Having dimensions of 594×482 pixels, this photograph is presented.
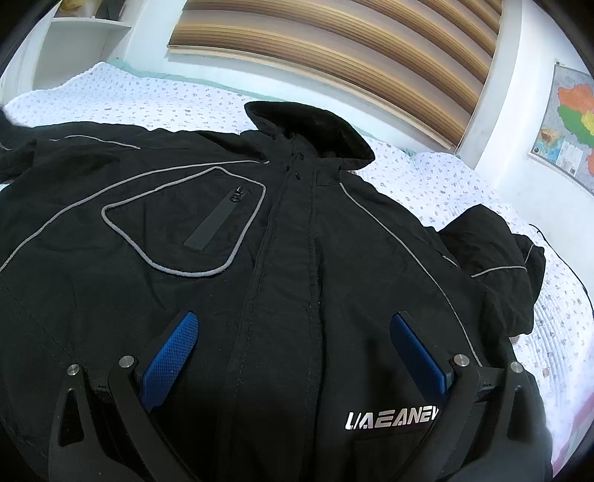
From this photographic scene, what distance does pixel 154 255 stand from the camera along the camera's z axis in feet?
0.390

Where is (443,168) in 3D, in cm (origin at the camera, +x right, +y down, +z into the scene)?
(55.5, -30.1, 69.4)

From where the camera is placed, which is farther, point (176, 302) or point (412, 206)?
point (412, 206)

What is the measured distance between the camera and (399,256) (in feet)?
0.767

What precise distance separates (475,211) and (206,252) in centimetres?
39.8

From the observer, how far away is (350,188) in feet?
1.131

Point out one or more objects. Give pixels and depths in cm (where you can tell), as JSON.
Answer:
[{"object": "black hooded jacket", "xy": [297, 241], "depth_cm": 19.0}, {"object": "slatted wooden headboard", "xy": [334, 48]}, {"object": "coloured map", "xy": [568, 122]}, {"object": "white floral cover", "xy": [445, 178]}]

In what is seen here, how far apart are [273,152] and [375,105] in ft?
2.209

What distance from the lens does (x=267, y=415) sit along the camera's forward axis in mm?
80

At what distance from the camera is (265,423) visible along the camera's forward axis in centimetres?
7.7

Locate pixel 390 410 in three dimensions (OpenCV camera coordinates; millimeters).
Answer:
(52, 90, 95)

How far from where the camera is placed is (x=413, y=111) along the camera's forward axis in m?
0.731

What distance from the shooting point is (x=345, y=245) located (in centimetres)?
22.1

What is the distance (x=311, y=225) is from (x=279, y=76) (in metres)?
0.765

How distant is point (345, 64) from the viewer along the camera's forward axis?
0.631 meters

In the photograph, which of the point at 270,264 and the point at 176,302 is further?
the point at 270,264

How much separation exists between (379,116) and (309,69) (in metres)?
0.336

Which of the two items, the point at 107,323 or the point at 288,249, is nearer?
the point at 107,323
